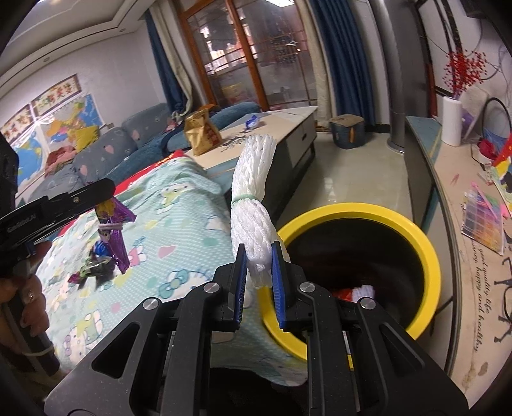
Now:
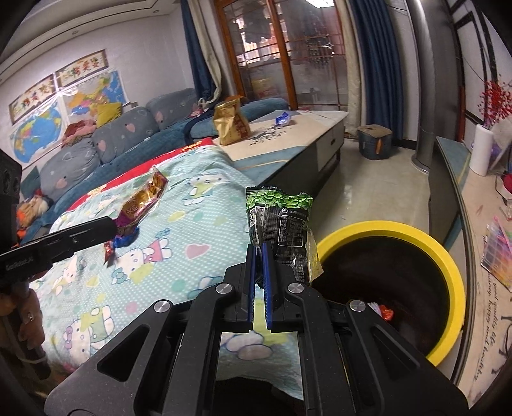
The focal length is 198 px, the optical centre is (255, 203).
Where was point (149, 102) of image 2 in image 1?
[124, 122]
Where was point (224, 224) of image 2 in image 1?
[188, 226]
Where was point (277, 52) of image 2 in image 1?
[244, 56]
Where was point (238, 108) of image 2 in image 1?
[208, 117]
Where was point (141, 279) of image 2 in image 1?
[123, 282]
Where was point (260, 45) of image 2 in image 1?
[227, 52]
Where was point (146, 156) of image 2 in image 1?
[127, 175]
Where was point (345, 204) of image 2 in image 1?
[325, 196]
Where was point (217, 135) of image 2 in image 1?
[190, 146]
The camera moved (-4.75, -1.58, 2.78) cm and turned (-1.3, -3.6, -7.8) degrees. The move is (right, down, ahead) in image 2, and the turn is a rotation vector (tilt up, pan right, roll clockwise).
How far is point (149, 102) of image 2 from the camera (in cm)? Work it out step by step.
Match in image 1: (124, 122)
Lens distortion: too large to triangulate
Depth ≈ 241.6 cm
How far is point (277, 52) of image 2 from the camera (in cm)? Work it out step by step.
Match in image 1: (244, 56)
Lens distortion: too large to triangulate
Depth ≈ 193.1 cm
